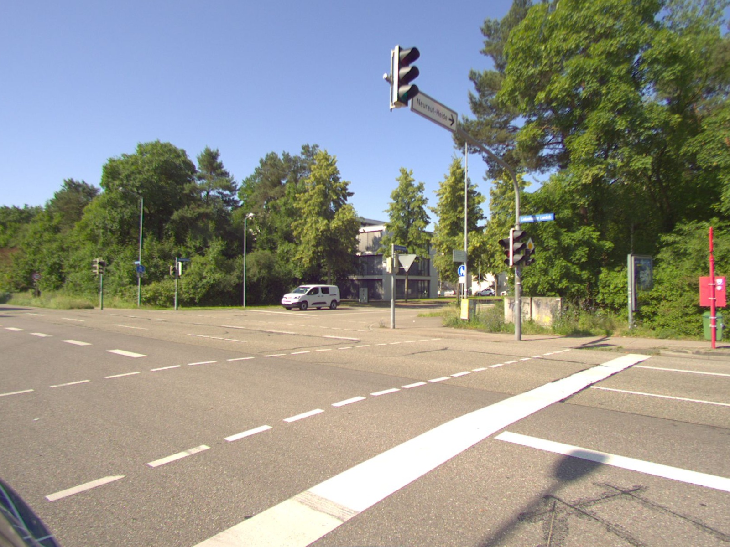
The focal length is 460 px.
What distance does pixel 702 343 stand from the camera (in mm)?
12836

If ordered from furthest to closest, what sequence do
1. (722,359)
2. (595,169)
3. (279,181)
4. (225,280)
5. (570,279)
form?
(279,181), (225,280), (570,279), (595,169), (722,359)

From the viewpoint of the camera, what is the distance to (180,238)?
49.5m

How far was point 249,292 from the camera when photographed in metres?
41.4

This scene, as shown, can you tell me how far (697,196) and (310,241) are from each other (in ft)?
85.0

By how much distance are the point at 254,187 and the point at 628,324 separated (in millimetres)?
45693

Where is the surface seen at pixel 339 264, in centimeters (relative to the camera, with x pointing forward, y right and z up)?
(4100, -226, 78)

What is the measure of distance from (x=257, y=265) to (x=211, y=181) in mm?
14131

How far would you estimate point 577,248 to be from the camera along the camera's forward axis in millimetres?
18686

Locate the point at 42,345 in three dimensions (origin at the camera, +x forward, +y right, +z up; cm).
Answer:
(1111, -783, -171)

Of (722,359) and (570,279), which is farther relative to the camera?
(570,279)

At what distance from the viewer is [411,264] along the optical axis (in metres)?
19.3

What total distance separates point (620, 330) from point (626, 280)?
2.31 meters

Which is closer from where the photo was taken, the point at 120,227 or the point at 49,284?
the point at 120,227

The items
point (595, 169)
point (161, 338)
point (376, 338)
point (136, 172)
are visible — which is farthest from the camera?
point (136, 172)

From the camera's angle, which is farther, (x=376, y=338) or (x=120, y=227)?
(x=120, y=227)

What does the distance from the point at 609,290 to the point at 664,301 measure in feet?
7.19

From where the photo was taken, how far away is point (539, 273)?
2015 cm

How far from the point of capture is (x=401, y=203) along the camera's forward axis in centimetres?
4713

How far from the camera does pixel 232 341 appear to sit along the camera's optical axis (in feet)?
41.1

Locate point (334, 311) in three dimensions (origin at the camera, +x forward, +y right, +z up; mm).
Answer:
(33948, -2264, -2762)

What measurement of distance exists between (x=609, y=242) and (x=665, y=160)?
7.45 meters

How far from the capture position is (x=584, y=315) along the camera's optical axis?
17857 mm
